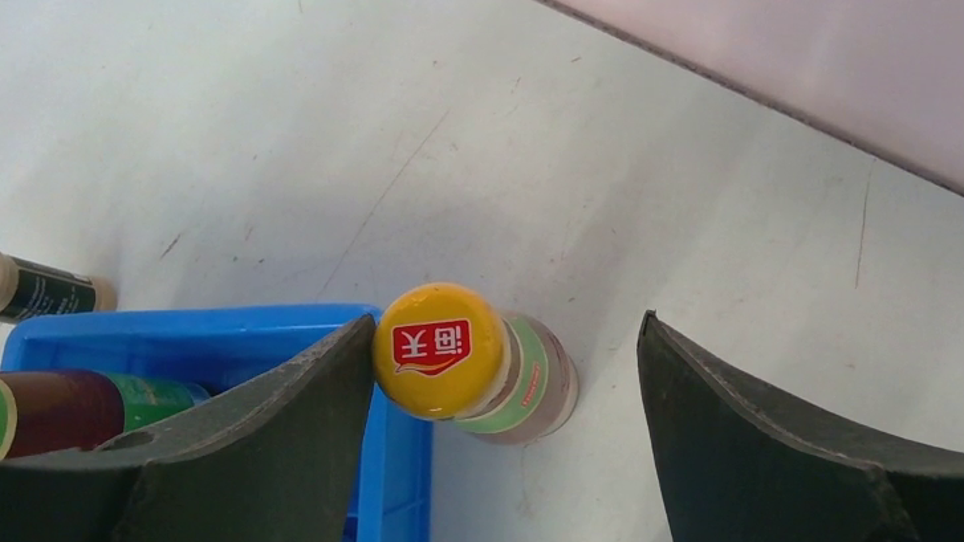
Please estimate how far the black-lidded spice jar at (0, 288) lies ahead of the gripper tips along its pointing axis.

approx. 101 mm

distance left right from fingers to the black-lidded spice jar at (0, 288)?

271 mm to the left

